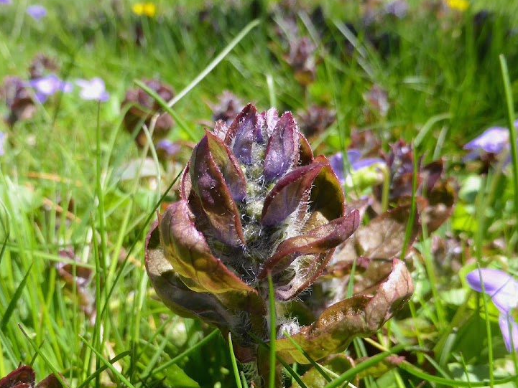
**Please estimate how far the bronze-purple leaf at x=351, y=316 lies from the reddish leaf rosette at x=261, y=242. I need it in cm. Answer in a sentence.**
I get 1.6 cm.

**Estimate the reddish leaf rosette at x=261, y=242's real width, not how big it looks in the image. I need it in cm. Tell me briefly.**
Something like 3.3 cm.

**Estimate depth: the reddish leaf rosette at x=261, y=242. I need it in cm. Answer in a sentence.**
I'd estimate 10.0 cm.

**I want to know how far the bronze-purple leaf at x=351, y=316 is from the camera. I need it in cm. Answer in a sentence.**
That's 9.6 cm.

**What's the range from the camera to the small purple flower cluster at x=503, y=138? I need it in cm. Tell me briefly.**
17.8 cm.

